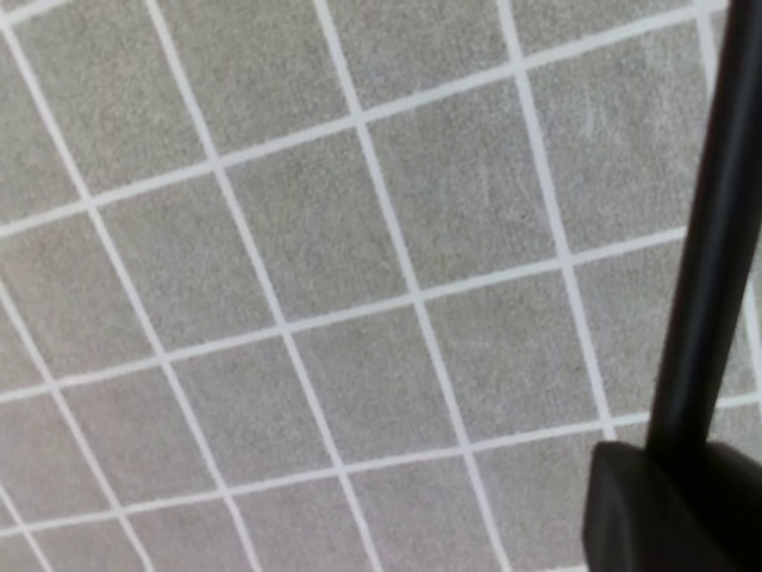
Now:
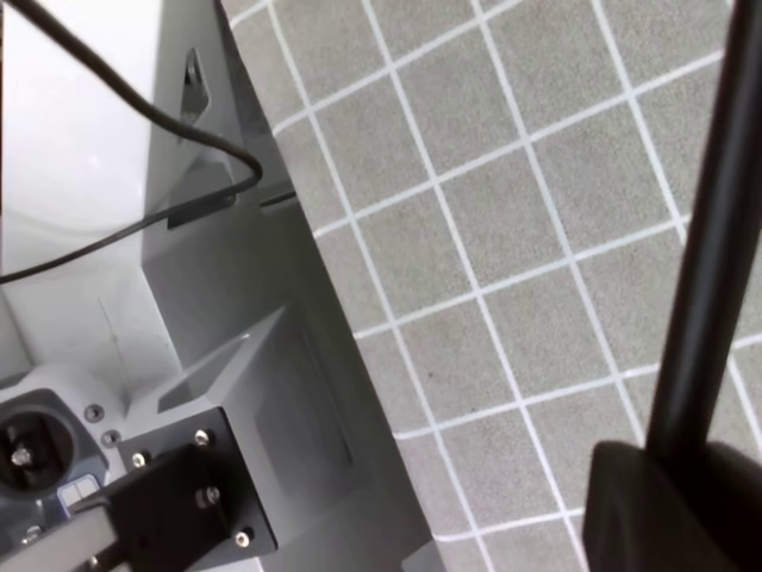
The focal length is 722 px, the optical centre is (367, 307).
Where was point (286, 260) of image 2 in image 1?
out of view
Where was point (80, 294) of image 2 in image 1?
out of view
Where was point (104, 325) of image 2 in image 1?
out of view
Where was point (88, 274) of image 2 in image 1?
out of view
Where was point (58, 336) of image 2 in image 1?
out of view
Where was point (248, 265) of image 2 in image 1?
out of view
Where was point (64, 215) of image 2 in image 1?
out of view
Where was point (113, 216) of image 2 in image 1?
out of view
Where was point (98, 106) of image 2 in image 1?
out of view
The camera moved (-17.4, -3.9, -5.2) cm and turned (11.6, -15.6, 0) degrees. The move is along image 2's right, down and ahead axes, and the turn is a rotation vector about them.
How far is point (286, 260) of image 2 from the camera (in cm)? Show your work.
Same point in image 1: out of view, so can't triangulate
Depth by eye ≈ 40.1 cm
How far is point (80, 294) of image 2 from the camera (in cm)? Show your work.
Same point in image 1: out of view, so can't triangulate
Depth by eye ≈ 38.6 cm
